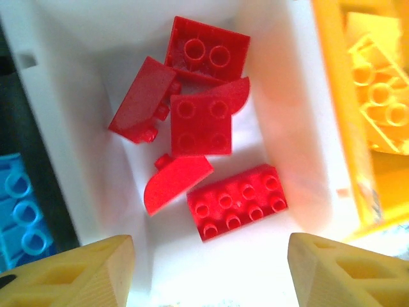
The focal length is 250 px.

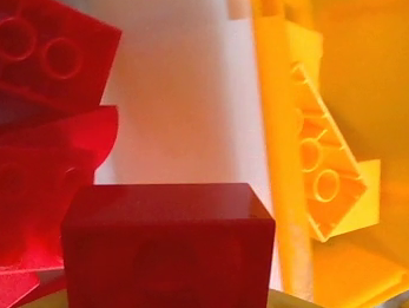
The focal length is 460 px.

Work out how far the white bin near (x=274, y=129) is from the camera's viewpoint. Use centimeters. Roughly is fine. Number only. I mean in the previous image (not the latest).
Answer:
16
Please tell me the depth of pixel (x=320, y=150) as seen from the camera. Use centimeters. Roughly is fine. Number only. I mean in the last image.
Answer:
18
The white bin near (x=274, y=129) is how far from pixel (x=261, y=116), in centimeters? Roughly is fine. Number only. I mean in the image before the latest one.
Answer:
2
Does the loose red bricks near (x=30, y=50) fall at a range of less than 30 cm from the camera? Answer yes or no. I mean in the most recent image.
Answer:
yes
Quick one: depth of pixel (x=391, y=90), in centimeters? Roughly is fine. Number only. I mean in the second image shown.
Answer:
22
